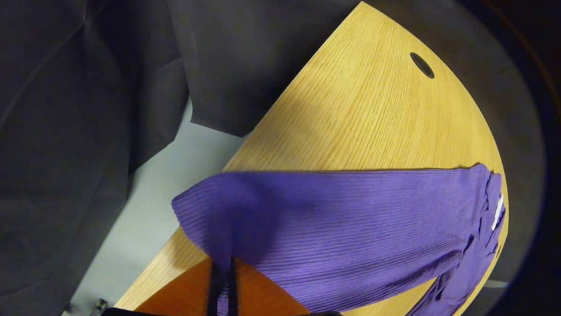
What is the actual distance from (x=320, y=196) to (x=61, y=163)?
0.444 metres

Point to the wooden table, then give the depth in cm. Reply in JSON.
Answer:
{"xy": [362, 119], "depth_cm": 17.4}

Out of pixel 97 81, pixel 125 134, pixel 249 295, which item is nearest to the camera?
pixel 249 295

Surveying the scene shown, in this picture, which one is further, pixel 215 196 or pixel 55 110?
pixel 55 110

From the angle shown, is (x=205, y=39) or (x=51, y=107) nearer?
(x=51, y=107)

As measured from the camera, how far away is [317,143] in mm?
157

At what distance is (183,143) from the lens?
0.849m

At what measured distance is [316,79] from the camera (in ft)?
0.552

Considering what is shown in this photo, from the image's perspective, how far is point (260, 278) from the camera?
0.333ft

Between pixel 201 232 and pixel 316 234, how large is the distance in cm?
8.1

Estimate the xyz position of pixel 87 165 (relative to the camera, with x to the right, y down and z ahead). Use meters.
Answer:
(-0.420, 0.007, 0.332)

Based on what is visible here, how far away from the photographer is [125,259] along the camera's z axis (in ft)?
2.297

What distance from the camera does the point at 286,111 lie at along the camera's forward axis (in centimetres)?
15.6

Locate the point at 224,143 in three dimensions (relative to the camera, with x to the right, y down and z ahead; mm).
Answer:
(-240, -75, 908)

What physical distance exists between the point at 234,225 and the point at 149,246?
92.4 centimetres

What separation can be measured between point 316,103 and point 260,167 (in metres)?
0.073

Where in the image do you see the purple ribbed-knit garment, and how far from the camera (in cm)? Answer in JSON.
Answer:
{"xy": [335, 232], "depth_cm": 15.0}

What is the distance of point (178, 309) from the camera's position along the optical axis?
61 millimetres

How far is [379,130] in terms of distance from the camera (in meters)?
0.178
